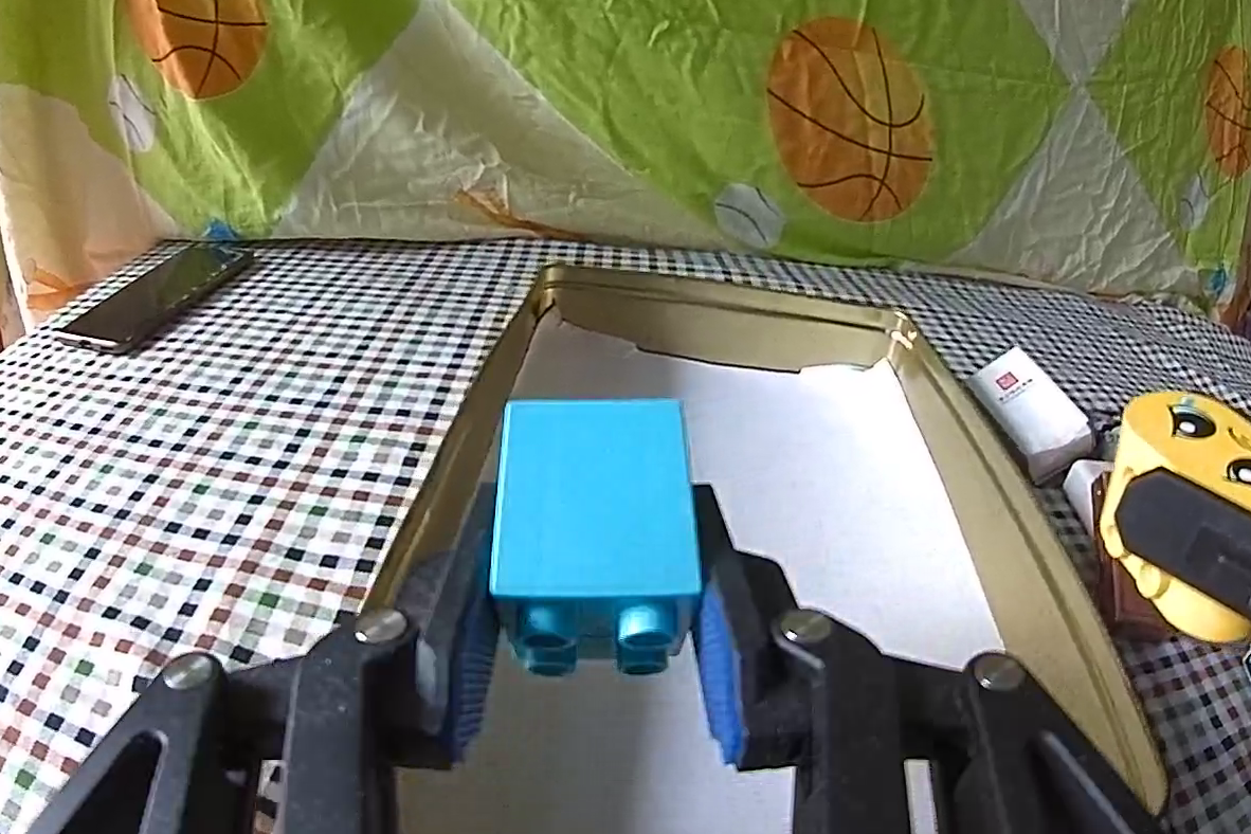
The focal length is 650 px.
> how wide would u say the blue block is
3.1 centimetres.
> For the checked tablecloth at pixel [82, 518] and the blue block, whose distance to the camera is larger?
The checked tablecloth.
